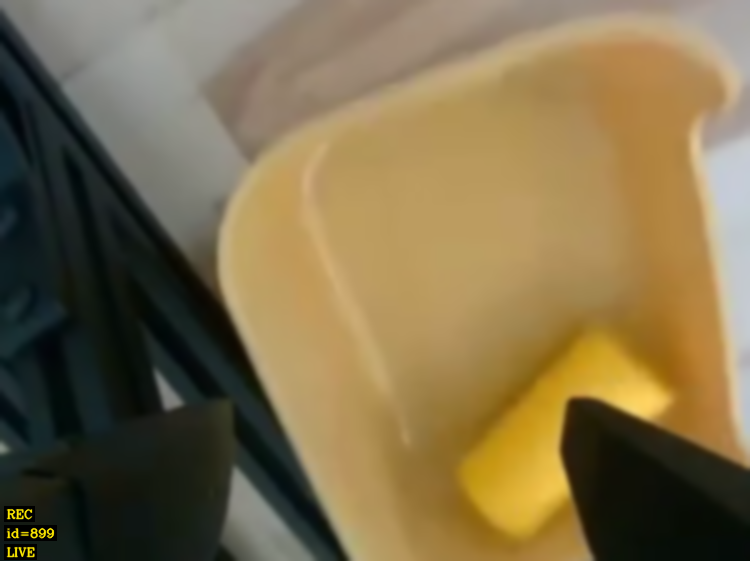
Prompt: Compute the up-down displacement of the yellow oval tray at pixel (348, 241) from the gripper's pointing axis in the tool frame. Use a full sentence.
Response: According to the wrist camera, the yellow oval tray at pixel (348, 241) sits relative to the claw's center line at 0.005 m up.

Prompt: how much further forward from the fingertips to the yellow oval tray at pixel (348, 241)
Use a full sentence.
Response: Along the gripper's pointing direction, the yellow oval tray at pixel (348, 241) lies ahead of the fingertips by 0.103 m.

